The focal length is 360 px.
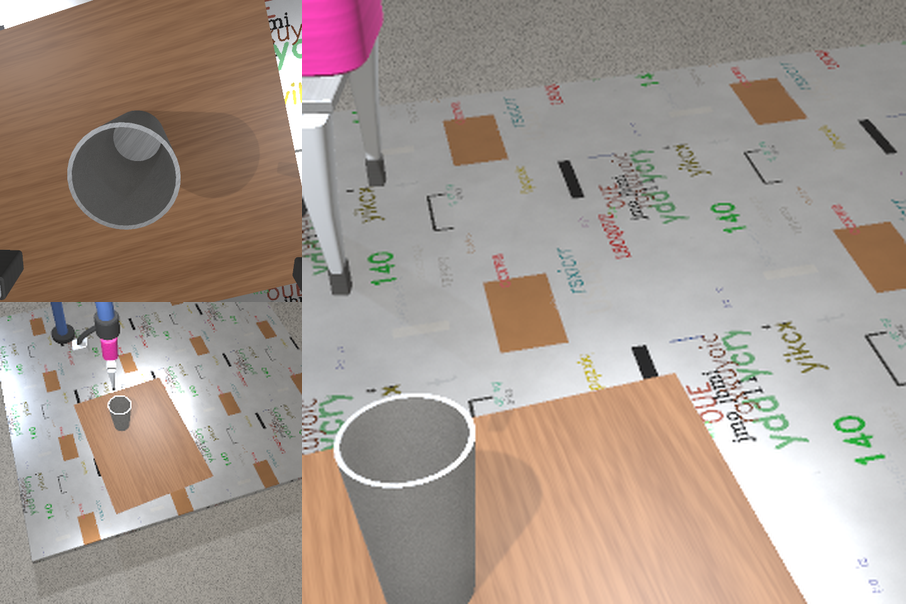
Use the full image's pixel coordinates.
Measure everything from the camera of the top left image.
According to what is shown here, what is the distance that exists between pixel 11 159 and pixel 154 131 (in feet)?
0.63

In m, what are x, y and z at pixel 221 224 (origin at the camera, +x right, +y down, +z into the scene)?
(0.072, 0.075, 0.364)

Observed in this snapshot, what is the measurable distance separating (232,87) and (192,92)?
0.04 meters

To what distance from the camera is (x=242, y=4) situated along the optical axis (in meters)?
0.31

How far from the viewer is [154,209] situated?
0.25m

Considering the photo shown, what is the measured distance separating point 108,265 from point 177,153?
0.473ft

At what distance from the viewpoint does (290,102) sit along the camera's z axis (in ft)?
1.08

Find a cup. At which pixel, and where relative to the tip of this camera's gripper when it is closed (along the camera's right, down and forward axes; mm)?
(124, 172), offset (-25, -19, 195)

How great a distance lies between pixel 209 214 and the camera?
0.36 meters

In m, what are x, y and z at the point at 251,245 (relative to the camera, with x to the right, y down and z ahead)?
(0.104, 0.098, 0.369)

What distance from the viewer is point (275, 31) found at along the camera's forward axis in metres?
0.31

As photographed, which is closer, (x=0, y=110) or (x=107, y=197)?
(x=107, y=197)

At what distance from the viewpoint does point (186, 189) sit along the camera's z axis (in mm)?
355

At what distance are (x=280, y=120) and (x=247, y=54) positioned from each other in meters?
0.07

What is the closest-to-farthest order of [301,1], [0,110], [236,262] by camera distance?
1. [301,1]
2. [0,110]
3. [236,262]

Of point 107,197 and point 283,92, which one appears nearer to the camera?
point 107,197

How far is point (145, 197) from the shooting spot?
27.2 centimetres

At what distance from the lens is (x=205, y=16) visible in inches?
12.24
